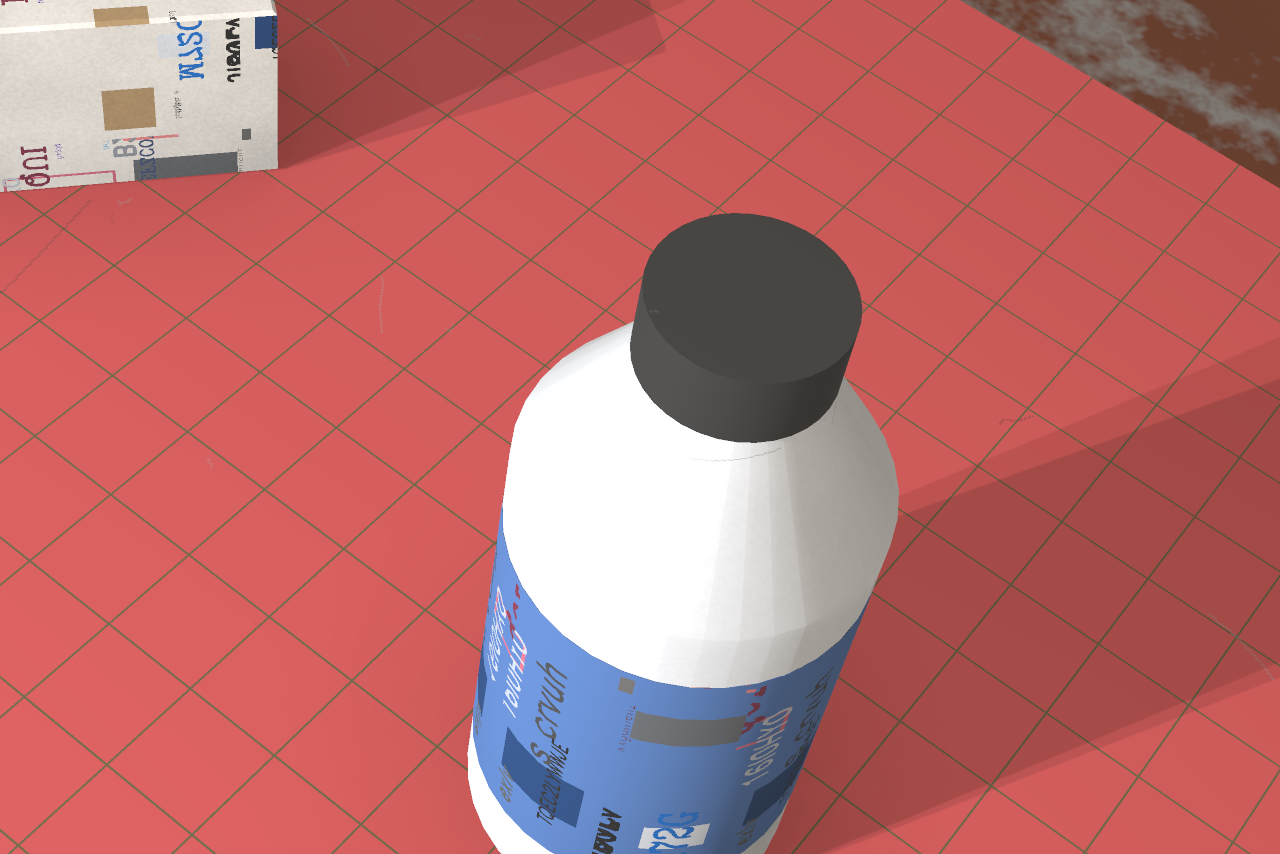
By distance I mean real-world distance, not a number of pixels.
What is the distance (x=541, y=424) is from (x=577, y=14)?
0.223 metres

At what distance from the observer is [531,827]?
0.363 metres

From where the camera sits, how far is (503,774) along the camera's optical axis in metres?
0.361

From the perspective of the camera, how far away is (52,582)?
1.316 ft

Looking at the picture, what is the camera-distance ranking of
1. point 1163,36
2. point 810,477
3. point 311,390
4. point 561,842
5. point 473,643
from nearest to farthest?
1. point 810,477
2. point 561,842
3. point 473,643
4. point 311,390
5. point 1163,36

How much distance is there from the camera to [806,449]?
0.975 feet

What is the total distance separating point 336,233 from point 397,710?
0.385 feet

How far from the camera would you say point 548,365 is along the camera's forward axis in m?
0.448

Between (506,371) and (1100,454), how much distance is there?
0.126m

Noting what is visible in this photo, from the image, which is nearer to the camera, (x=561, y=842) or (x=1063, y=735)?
(x=561, y=842)

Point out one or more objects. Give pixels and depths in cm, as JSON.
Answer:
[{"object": "bottle", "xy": [682, 556], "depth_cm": 29.9}]

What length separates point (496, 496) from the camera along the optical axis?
1.398 ft

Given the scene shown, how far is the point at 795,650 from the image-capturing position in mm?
312

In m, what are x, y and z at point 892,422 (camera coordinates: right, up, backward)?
(0.053, 0.001, -0.451)

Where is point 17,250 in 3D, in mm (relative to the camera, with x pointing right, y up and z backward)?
(-130, 37, -448)

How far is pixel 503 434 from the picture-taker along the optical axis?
0.436m

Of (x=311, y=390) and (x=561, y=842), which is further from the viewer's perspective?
(x=311, y=390)
